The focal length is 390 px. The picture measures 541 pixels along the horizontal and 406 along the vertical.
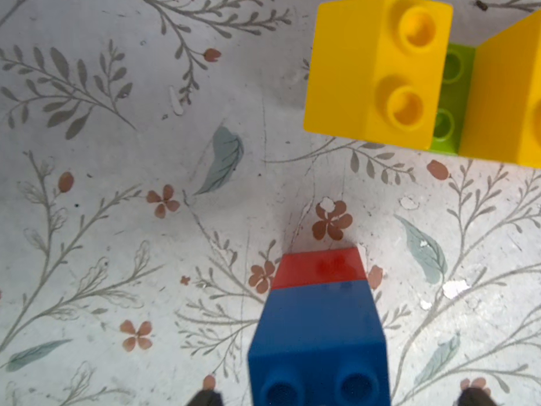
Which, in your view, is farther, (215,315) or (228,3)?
(215,315)

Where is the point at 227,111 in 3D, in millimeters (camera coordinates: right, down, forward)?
(-15, -33, 155)

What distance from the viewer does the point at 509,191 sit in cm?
13.9

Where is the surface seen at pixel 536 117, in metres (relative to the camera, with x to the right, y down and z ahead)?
(0.062, -0.019, 0.080)

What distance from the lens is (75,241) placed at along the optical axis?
0.174 m

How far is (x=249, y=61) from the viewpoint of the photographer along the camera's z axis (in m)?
0.150

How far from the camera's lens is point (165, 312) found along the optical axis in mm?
172

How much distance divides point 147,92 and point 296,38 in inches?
2.34

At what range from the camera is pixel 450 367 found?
155mm

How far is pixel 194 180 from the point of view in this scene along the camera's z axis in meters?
0.161

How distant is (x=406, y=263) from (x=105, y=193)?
0.396 ft

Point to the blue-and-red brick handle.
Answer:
(319, 326)

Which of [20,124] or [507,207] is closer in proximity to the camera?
[507,207]

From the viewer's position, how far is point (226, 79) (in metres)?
0.153

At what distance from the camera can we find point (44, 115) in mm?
168

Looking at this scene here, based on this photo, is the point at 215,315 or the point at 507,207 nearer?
the point at 507,207

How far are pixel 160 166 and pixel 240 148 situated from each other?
0.031 meters
